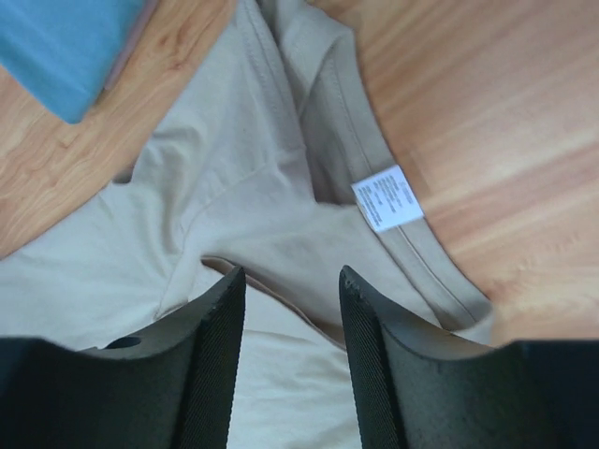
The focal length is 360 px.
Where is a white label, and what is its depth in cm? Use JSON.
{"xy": [387, 203], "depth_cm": 19.9}
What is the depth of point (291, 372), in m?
0.294
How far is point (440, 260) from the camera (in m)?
0.211
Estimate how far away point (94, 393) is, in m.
0.043
